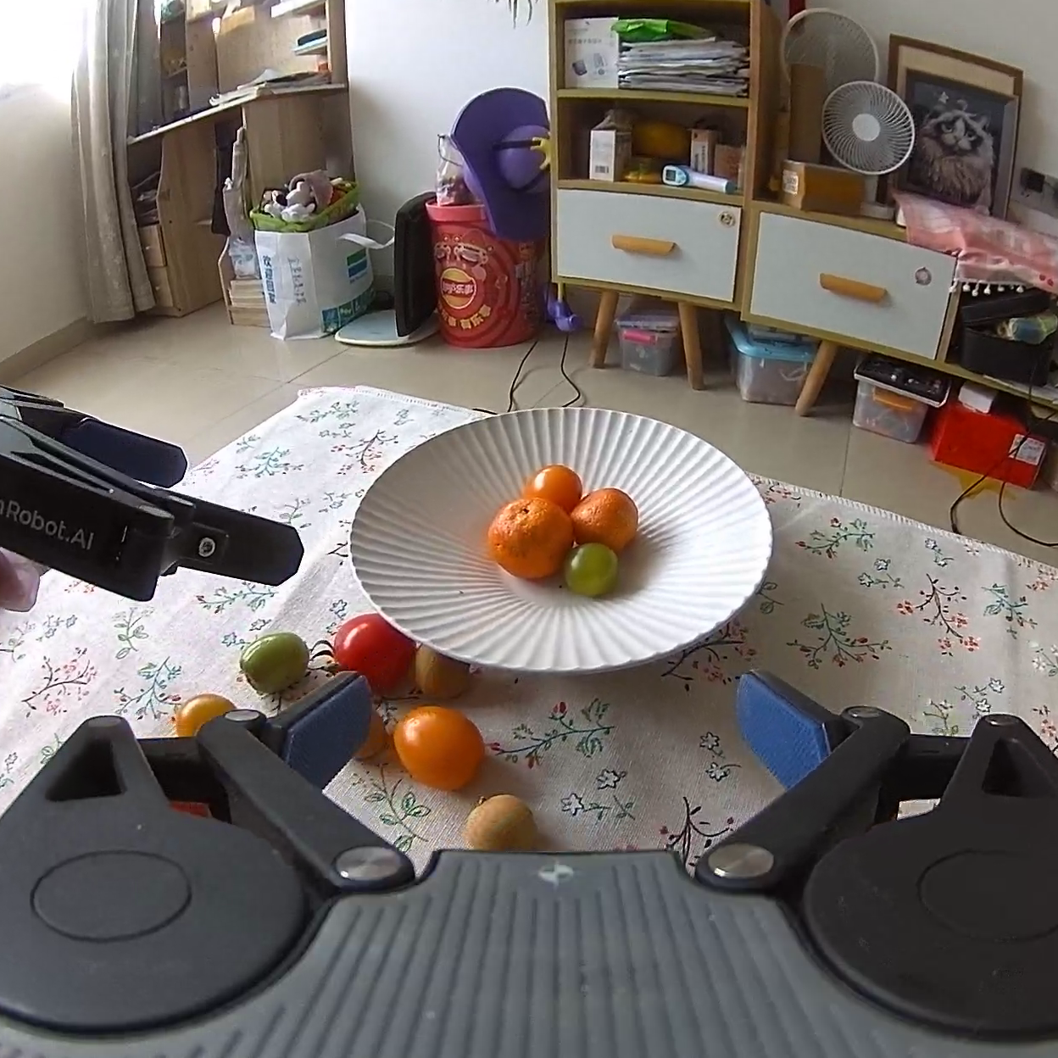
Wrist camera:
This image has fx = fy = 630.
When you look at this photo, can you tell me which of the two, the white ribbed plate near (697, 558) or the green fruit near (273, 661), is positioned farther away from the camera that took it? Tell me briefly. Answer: The white ribbed plate is more distant.
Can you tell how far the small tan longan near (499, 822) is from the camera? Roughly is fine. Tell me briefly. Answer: About 21 centimetres.
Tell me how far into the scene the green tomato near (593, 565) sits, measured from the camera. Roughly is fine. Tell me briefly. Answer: 30 centimetres or so.
